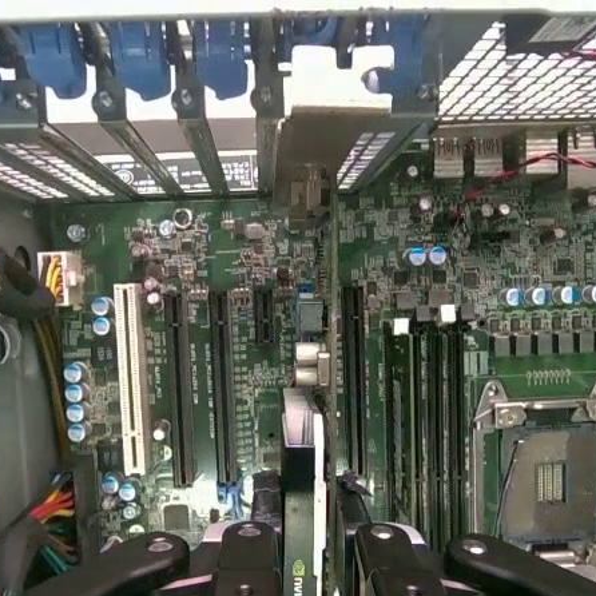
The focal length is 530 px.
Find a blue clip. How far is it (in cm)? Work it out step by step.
Location: (55, 59)
Opposite edges: (27, 66), (82, 57)
Span in pixels = √((82 - 27)² + (66 - 57)²) = 56 px
Actual span ≈ 1.3 cm
Depth = focal length · actual span / span in pixels = 530 · 1.3 / 56 = 12.3 cm
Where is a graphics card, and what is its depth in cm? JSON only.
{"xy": [305, 468], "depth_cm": 12.8}
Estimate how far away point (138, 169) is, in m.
0.188
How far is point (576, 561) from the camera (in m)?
0.252
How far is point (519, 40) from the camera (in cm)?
11.5
